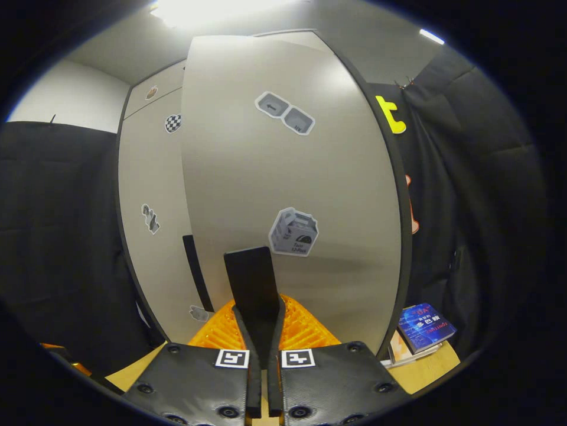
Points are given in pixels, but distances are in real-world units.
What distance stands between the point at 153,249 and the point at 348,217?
33.8 centimetres

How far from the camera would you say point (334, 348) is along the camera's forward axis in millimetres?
62

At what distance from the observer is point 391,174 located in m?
0.213

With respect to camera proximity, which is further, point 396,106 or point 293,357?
point 396,106

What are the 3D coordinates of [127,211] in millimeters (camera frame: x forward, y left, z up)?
(294, 322, 6)

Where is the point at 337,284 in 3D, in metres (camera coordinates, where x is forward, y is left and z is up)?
(0.187, -0.060, -0.087)

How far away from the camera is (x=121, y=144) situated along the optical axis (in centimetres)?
29.5

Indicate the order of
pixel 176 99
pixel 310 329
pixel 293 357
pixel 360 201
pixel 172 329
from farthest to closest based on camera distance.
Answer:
pixel 172 329, pixel 176 99, pixel 360 201, pixel 310 329, pixel 293 357

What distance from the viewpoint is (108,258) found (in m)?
0.683

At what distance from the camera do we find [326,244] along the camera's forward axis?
0.596 feet

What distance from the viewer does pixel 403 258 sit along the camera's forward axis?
0.221 m

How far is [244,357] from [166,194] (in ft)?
1.021

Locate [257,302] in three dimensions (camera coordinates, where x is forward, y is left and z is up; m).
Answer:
(0.115, 0.016, -0.068)

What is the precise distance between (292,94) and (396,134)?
0.855m

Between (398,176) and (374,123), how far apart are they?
88mm

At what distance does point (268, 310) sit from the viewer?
116mm

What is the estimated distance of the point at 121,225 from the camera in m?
0.297

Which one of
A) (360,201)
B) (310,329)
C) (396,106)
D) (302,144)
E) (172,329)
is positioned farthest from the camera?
(396,106)

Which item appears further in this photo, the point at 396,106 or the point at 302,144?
the point at 396,106

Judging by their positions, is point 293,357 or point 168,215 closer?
point 293,357

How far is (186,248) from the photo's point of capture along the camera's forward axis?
0.814 ft

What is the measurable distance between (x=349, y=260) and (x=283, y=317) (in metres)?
0.115

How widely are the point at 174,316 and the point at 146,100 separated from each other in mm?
577
